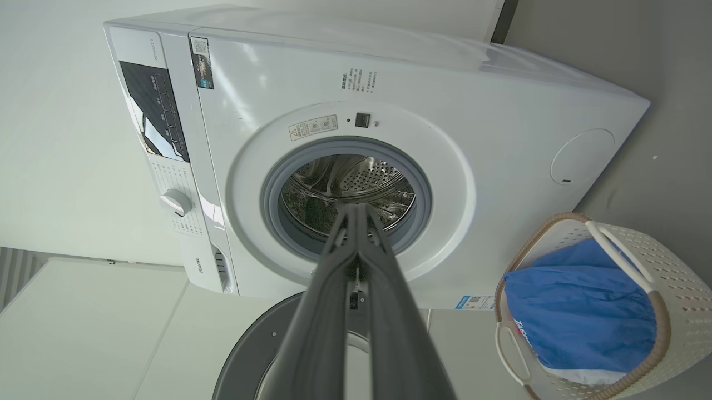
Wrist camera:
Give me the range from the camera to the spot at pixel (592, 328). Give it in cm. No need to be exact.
40 centimetres
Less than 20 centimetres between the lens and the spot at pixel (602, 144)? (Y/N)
N
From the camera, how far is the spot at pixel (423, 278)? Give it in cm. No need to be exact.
66 centimetres
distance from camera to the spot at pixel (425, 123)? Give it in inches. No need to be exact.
17 inches
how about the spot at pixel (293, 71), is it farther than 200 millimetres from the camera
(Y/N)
Y
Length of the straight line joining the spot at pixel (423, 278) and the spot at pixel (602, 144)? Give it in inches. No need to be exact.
17 inches
